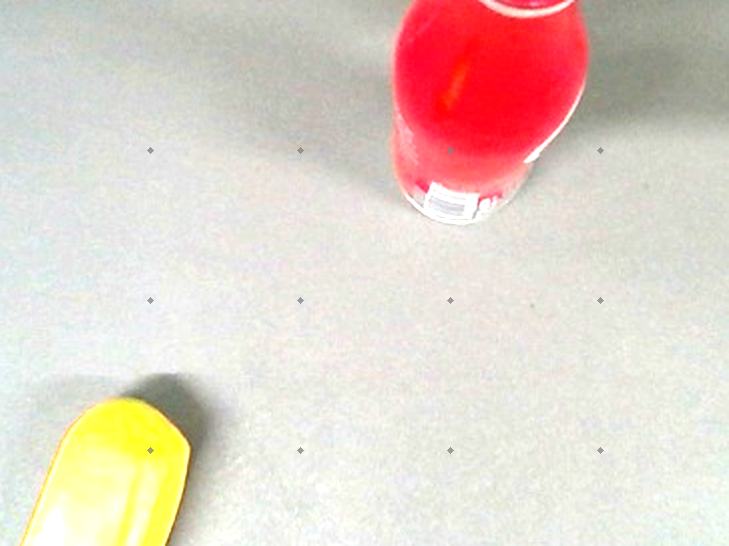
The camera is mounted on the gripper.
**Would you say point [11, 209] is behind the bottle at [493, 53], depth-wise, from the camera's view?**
Yes.

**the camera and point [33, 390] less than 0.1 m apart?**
No.

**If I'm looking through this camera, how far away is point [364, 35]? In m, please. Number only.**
0.316

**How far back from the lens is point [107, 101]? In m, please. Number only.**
0.320

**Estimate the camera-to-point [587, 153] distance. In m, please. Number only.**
0.307

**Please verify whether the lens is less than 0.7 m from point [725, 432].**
Yes.

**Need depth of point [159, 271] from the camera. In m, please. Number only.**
0.312

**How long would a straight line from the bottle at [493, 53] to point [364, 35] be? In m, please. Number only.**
0.162

